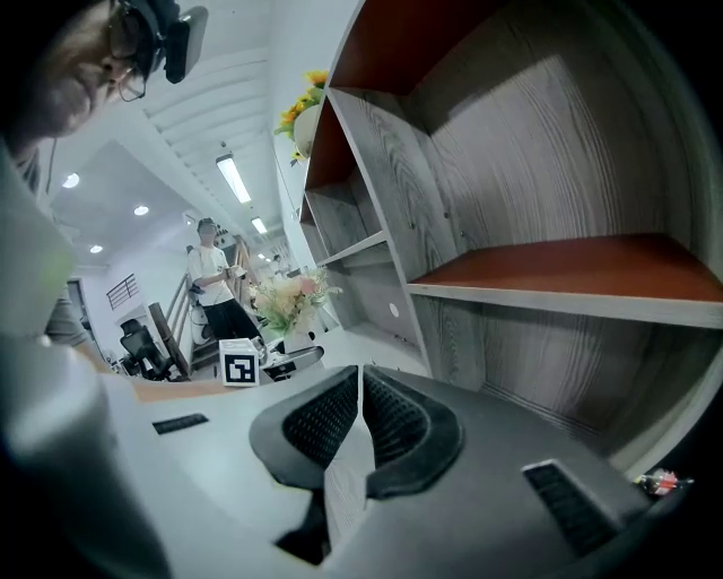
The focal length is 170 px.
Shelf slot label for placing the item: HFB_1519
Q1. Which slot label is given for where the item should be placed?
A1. HFB_1519

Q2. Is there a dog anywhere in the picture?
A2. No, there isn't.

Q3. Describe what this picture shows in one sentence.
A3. A fisheye view from a gripper with two dark fingers shows a wood-grain shelving unit on the right, a person in a cap and glasses close by on the left, and another person standing farther back in a bright white room.

Q4. What's the z-distance of the flowers located at (288,297) from the camera?
A4. 28.4 centimetres.

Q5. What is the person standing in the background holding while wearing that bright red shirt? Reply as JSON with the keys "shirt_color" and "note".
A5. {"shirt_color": "white", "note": "The shirt is white, not red, and what the person is holding is not clear."}

